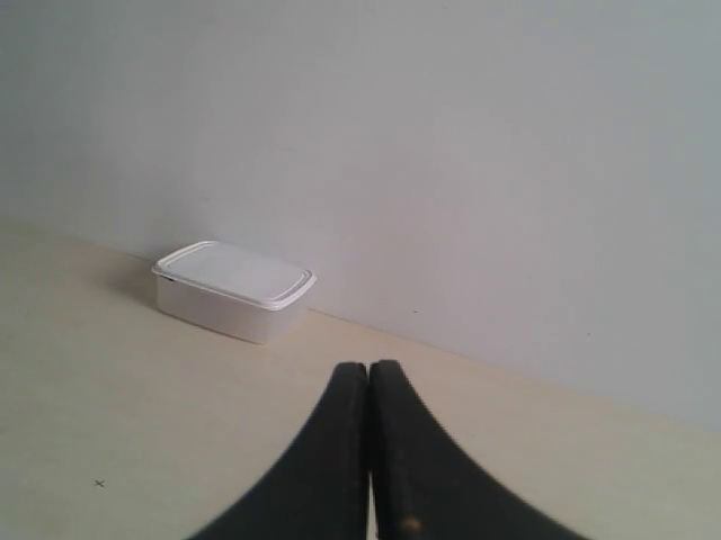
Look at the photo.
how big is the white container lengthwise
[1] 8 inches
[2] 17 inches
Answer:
[1] 8 inches
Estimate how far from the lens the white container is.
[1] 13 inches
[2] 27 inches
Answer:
[2] 27 inches
